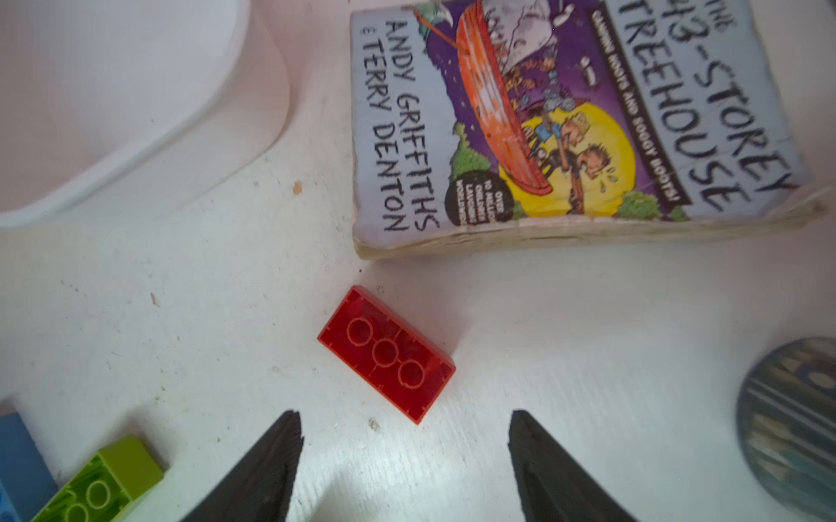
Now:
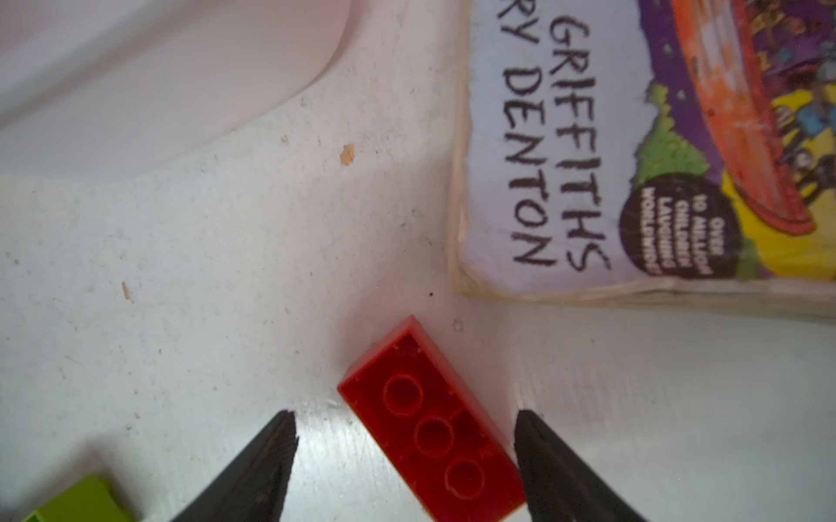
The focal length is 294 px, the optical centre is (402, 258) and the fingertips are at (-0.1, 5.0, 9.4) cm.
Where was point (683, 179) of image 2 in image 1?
[477, 173]
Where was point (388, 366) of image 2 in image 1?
[346, 314]
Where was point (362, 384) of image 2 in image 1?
[332, 331]
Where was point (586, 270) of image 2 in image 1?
[425, 230]
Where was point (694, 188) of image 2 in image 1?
[484, 177]
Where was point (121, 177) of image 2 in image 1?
[149, 221]
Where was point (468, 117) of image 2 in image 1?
[354, 155]
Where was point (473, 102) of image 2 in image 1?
[357, 146]
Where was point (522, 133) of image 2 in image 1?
[386, 160]
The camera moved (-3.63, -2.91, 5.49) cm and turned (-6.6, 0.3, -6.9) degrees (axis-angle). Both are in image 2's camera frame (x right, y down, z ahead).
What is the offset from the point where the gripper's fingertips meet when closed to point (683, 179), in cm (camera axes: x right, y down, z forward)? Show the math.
Same point in image 1: (477, 173)
Lens distortion: small
Corrected for the turn = (477, 173) rotated by (6.6, -0.3, 6.9) degrees = (490, 145)
Parallax in x = 490 - 683 = -193 px
Pixels from centre = 490 - 402 = 88 px
Depth = (focal length · move right - pixels from centre · move ahead) / parallax = (294 · (-3.63) - 88 · 5.49) / (-193) = (-1067.22 - 483.12) / (-193) = -1550.34 / (-193) = 8.0 cm
Right of the camera ≈ 7.7 cm
Down from the camera ≈ -2.0 cm
From the fingertips = (right, down, depth) - fingertips = (7.7, -2.0, 8.0) - (-0.1, 5.0, 9.4) = (7.8, -7.0, -1.4) cm
If I closed now, would that point be between the fingertips? no
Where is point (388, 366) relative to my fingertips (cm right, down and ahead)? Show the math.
Same point in image 1: (346, 314)
Lens distortion: small
Corrected for the turn = (346, 314) rotated by (6.6, -0.3, 6.9) degrees = (341, 273)
Parallax in y = 273 - 366 = -93 px
Pixels from centre = 273 - 258 = 15 px
Depth = (focal length · move down - pixels from centre · move ahead) / parallax = (294 · (-2.91) - 15 · 5.49) / (-93) = (-855.54 - 82.35) / (-93) = -937.89 / (-93) = 10.1 cm
Right of the camera ≈ -0.5 cm
Down from the camera ≈ 3.5 cm
From the fingertips = (right, down, depth) - fingertips = (-0.5, 3.5, 10.1) - (-0.1, 5.0, 9.4) = (-0.4, -1.5, 0.7) cm
If I closed now, would that point be between the fingertips? maybe
